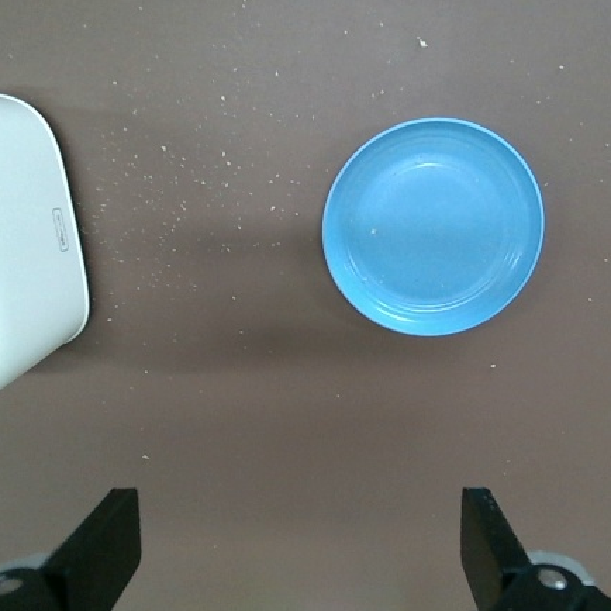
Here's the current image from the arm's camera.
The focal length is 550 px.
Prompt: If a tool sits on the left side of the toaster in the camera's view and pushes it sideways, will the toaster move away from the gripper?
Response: No

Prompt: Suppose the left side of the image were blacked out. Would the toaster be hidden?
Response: Yes

